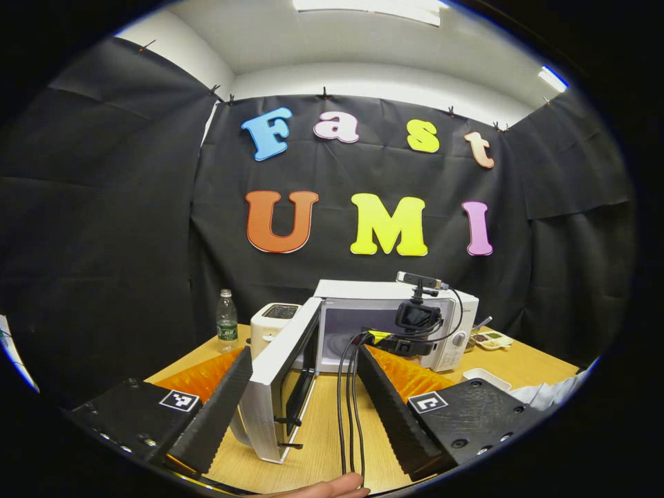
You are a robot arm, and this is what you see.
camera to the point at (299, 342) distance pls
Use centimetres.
22.8 cm

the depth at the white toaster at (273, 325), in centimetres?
45.1 cm

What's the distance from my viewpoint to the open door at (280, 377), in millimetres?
154 mm

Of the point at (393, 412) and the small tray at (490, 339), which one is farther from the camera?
The small tray at (490, 339)

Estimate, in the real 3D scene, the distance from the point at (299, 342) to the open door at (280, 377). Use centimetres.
7.4 cm

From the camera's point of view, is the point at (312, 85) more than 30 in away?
Yes

